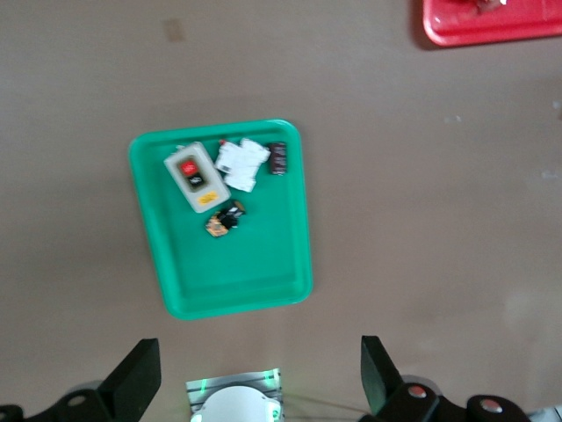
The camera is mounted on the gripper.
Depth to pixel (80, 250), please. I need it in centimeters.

58 centimeters

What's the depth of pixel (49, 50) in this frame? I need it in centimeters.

48 centimeters

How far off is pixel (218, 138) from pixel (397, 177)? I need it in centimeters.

32 centimeters

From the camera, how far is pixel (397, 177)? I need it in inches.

24 inches

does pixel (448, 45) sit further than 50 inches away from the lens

no

